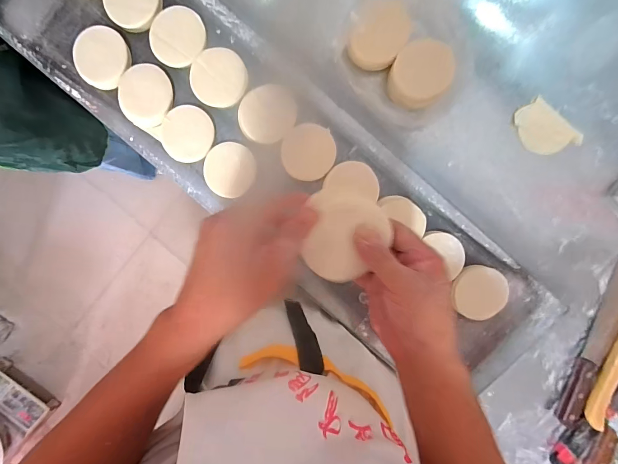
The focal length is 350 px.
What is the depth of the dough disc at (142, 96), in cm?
55.4
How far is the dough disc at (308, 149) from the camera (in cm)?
55.8
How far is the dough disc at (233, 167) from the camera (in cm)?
56.5
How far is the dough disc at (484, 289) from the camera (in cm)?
58.8
